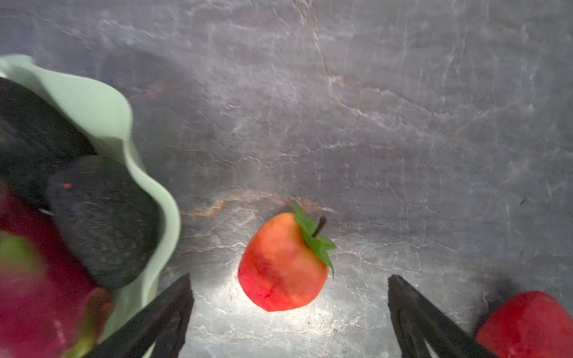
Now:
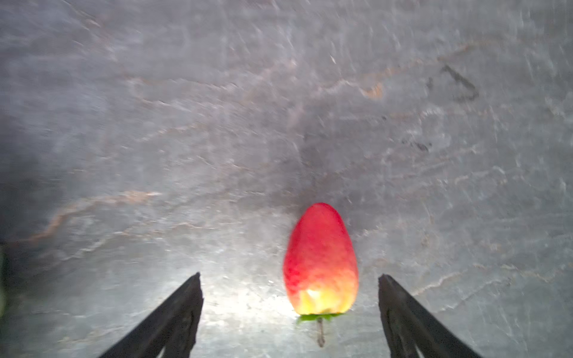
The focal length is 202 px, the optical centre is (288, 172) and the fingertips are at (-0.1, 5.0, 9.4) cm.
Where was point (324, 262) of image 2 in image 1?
out of view
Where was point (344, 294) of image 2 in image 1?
out of view
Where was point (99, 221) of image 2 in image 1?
[262, 219]
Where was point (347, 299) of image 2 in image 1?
out of view
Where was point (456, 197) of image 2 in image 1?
out of view
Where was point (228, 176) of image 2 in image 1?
[417, 217]
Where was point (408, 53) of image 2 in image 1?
out of view
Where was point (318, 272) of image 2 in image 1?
out of view
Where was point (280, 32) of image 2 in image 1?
[522, 66]
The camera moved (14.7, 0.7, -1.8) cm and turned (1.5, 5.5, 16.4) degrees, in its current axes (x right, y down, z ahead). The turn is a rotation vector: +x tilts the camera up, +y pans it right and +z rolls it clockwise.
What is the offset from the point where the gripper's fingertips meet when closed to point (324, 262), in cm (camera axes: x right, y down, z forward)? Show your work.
In image 1: out of view, so can't triangulate
Estimated depth: about 13.9 cm
Right of the camera: about 2.4 cm
Down from the camera: about 5.8 cm
From the fingertips = (right, down, depth) - fingertips = (2.4, 5.8, 13.9) - (-0.1, 5.0, 9.4) = (2.5, 0.8, 4.5) cm
Between the fingers? no
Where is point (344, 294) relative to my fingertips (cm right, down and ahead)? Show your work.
In image 1: out of view, so can't triangulate
Estimated depth: about 13.5 cm
Right of the camera: about 3.7 cm
Down from the camera: about 7.7 cm
From the fingertips = (right, down, depth) - fingertips = (3.7, 7.7, 13.5) - (-0.1, 5.0, 9.4) = (3.8, 2.7, 4.1) cm
Between the fingers? no
